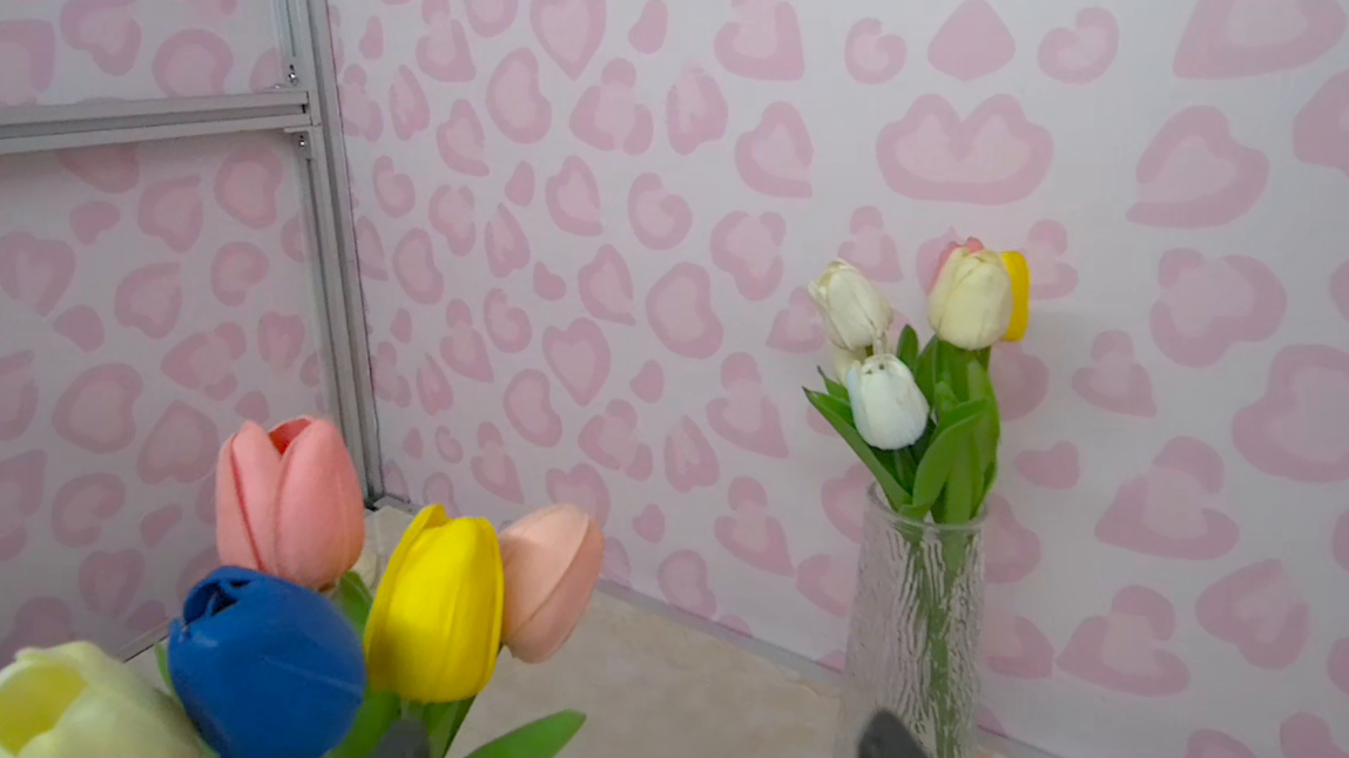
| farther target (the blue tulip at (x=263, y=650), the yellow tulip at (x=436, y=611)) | the yellow tulip |
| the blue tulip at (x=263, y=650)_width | 4 centimetres |
